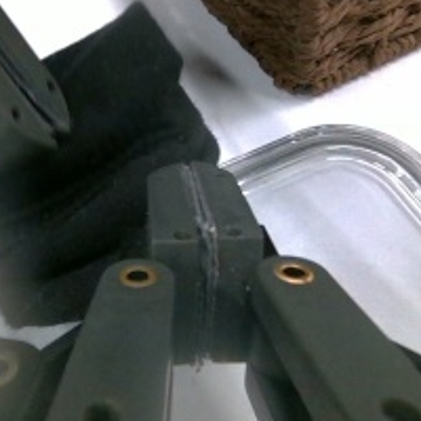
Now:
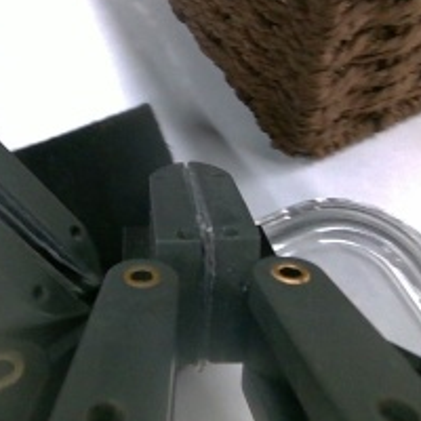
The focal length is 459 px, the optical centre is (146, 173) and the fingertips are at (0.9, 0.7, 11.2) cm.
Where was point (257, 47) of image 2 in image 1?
out of view
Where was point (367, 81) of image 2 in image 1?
[360, 9]
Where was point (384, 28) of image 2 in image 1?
out of view
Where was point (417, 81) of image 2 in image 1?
[405, 17]
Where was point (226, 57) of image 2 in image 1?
[229, 7]
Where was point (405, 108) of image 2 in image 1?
[395, 46]
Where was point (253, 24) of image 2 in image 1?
out of view
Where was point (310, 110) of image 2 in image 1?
[310, 35]
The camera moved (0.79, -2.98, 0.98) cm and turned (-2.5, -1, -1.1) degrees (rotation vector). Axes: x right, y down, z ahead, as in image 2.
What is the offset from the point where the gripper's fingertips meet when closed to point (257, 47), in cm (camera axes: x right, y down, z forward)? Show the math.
In image 1: out of view, so can't triangulate
Depth ≈ 14.2 cm
Right of the camera = (x - centre x) * depth / focal length = (257 - 146) * 14.2 / 459 = 3.4 cm
Down from the camera = (y - centre y) * depth / focal length = (47 - 173) * 14.2 / 459 = -3.9 cm
From the fingertips = (right, down, depth) - fingertips = (3.4, -3.9, 14.2) - (0.9, 0.7, 11.2) = (2.5, -4.6, 3.0) cm
Would the fingertips close on that exact spot? no
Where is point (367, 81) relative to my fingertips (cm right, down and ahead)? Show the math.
In image 1: (360, 9)
Lens distortion: small
Without the rotation = (360, 9) rotated by (2.5, 1, 1.1) degrees = (377, -11)
Parallax in y = -11 - 81 = -92 px
Pixels from centre = -11 - 173 = -184 px
Depth = (focal length * move down - pixels from centre * move ahead) / parallax = (459 * (-2.98) - (-184) * 0.98) / (-92) = (-1367.82 - (-180.32)) / (-92) = -1187.5 / (-92) = 12.9 cm
Right of the camera = (x - centre x) * depth / focal length = (367 - 146) * 12.9 / 459 = 6.2 cm
Down from the camera = (y - centre y) * depth / focal length = (81 - 173) * 12.9 / 459 = -2.6 cm
From the fingertips = (right, down, depth) - fingertips = (6.2, -2.6, 12.9) - (0.9, 0.7, 11.2) = (5.3, -3.3, 1.7) cm
Would the fingertips close on that exact spot? no
